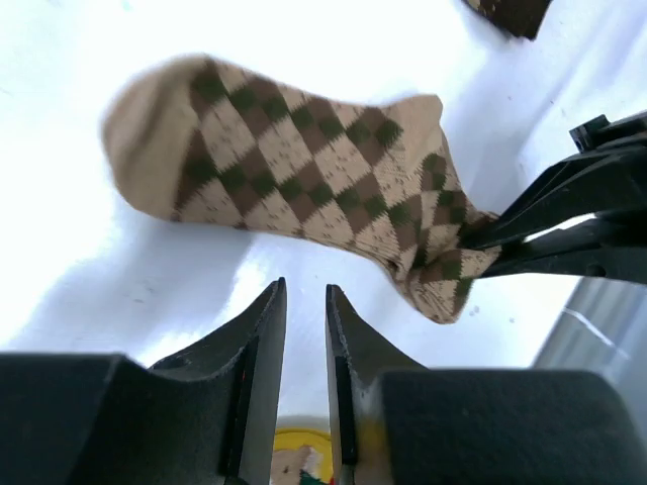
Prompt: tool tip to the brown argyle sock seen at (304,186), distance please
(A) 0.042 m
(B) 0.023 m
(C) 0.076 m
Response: C

